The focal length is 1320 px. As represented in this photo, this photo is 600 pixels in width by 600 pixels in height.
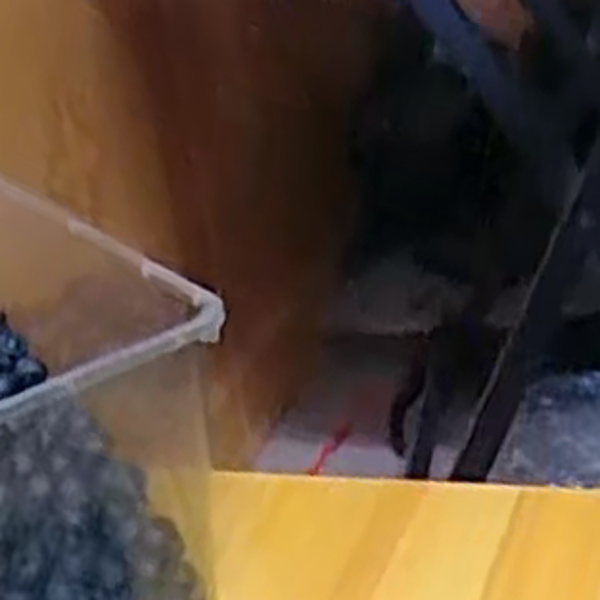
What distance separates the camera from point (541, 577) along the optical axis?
22.24 inches

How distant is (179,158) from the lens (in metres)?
1.60

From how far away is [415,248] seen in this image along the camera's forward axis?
5.565 ft

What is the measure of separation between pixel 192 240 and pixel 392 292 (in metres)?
0.27

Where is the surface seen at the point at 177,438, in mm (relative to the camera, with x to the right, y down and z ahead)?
(-57, 64, 629)

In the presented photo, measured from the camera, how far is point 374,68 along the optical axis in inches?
58.78

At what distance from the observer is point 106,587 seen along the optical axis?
59.1cm

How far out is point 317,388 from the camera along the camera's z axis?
1.86 metres

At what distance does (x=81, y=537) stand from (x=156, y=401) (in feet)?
0.24

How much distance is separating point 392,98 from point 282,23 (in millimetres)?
167

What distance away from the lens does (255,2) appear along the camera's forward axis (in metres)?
1.42

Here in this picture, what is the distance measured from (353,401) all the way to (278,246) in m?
0.29

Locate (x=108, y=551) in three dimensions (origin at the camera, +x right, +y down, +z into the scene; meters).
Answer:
(-0.084, 0.110, 0.606)

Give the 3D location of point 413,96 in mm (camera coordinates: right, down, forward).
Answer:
(132, -237, 1521)

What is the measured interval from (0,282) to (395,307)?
3.126ft

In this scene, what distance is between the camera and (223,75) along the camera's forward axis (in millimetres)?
1519

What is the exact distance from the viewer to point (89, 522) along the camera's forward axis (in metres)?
0.62
